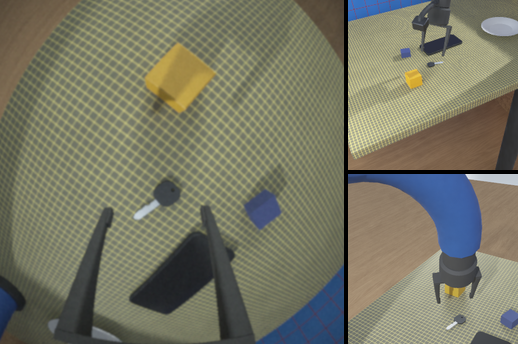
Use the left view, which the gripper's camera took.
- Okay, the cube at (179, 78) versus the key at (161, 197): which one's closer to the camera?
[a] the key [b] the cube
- [b] the cube
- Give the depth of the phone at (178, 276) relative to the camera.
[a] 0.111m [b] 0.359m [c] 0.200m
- [c] 0.200m
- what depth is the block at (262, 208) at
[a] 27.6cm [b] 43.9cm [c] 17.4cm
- [c] 17.4cm
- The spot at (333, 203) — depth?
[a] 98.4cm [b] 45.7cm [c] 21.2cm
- [c] 21.2cm
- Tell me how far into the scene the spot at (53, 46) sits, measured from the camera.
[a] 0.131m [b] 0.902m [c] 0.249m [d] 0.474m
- [a] 0.131m
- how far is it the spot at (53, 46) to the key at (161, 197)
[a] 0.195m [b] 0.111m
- [a] 0.195m
